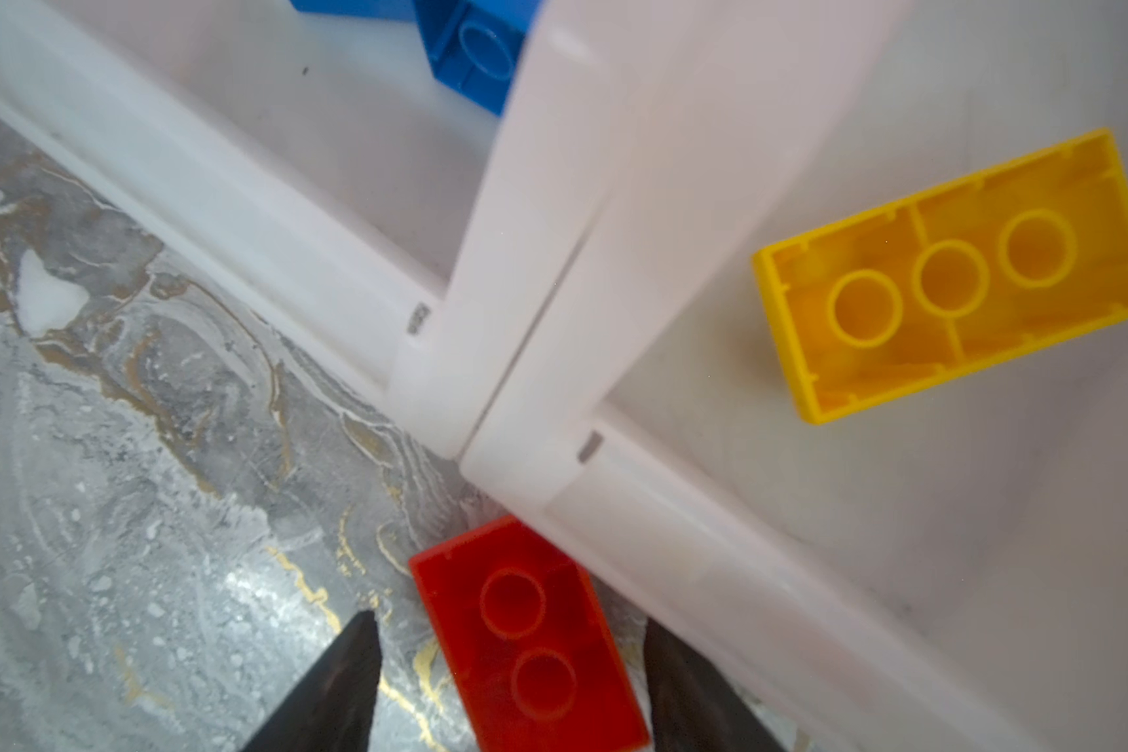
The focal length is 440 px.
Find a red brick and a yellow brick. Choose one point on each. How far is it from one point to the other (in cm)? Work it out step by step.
Red brick: at (536, 680), depth ≈ 9.0 cm
Yellow brick: at (944, 272), depth ≈ 8.2 cm
Difference in the image plane ≈ 10.7 cm
Depth difference = 9.0 − 8.2 = 0.8 cm
Straight-line distance = √(difference in the image plane² + depth difference²) = √(10.7² + 0.8²) = 10.7 cm
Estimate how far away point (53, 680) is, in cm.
11.5
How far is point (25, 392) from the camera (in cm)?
11.6
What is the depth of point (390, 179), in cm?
10.9
